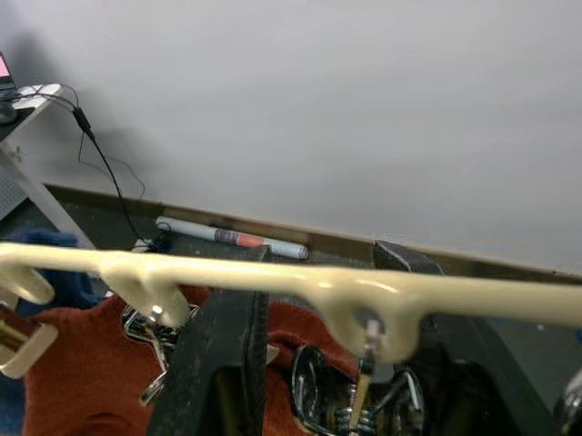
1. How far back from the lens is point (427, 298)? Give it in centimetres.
Somewhere near 6.8 centimetres.
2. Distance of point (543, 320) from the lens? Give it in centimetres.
Roughly 6.6 centimetres from the viewpoint.
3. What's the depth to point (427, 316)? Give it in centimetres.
6.9 centimetres.
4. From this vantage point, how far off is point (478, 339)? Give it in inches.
Approximately 2.6 inches.
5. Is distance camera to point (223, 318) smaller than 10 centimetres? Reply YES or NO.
YES
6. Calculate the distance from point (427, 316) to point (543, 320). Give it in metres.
It comes to 0.021 metres.
